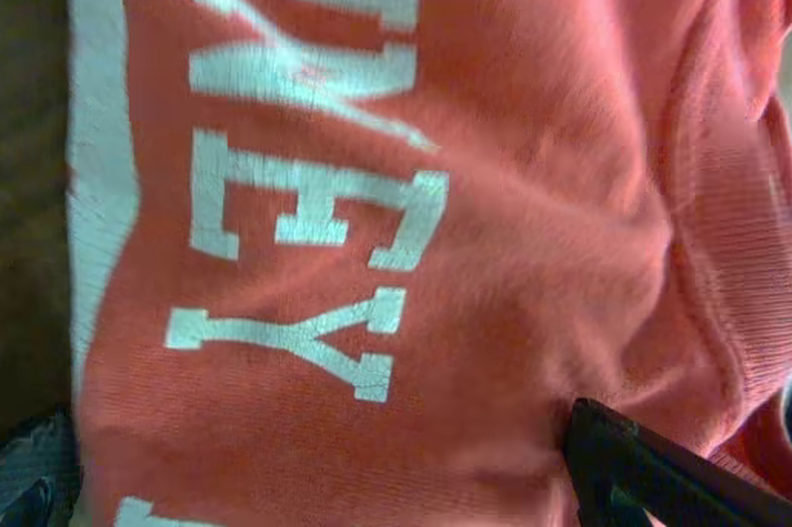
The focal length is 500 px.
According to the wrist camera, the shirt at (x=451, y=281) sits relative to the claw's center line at 27 mm up.
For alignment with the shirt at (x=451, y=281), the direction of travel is right.
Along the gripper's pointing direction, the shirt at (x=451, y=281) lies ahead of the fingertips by 9 mm.
